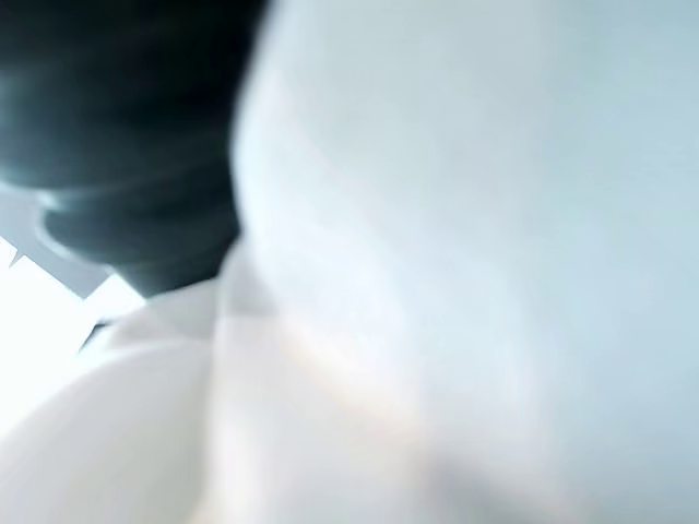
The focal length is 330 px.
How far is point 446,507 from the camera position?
101mm

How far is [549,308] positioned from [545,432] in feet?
0.118

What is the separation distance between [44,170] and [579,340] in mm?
163

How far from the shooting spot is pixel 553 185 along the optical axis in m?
0.092

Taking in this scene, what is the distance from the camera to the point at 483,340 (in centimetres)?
10.5

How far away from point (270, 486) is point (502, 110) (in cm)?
12.9

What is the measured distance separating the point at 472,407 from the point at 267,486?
68mm

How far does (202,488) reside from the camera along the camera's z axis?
0.102 metres

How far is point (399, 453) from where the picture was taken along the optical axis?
0.106m

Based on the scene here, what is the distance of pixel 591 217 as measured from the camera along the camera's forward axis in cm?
8.9

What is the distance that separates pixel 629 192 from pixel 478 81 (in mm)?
49

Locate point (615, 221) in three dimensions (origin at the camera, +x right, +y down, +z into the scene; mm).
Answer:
(72, -14, 86)

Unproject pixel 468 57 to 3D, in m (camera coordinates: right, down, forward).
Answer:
(0.035, -0.059, 0.090)

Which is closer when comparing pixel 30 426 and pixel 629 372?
pixel 629 372

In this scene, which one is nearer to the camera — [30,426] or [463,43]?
[463,43]

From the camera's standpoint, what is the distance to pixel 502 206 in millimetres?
99

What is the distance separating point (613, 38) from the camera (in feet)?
0.253

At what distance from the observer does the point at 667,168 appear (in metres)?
0.079

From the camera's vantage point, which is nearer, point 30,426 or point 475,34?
point 475,34

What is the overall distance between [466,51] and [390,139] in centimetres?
3.0

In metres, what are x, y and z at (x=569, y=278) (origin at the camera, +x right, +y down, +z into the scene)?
(0.065, 0.001, 0.094)
